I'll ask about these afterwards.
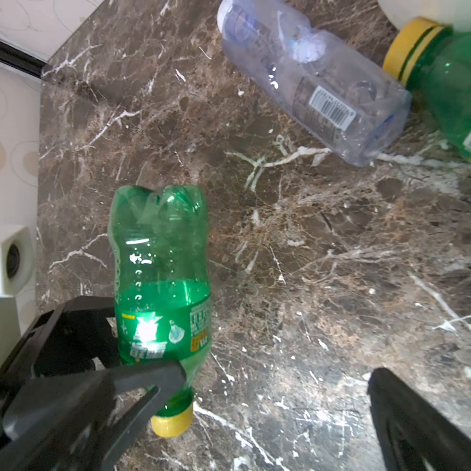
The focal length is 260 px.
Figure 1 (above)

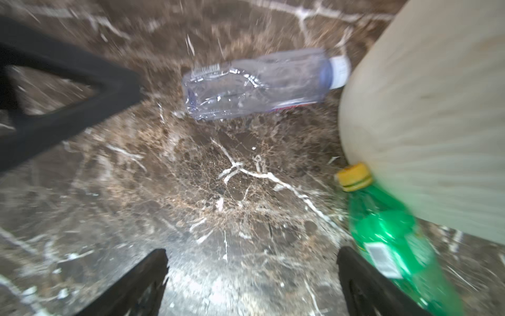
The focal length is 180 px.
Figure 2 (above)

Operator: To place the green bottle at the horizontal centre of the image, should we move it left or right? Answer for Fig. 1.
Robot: Right.
